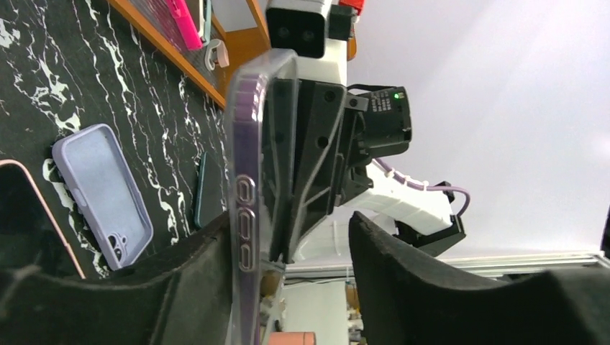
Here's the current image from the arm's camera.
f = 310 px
Prompt: To centre the phone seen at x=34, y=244 by trimming the frame, which side should I trim, right or left?
Response: Right

Prompt: Which edge of the image, right or left, is the phone closer to than the gripper is?
Response: Left

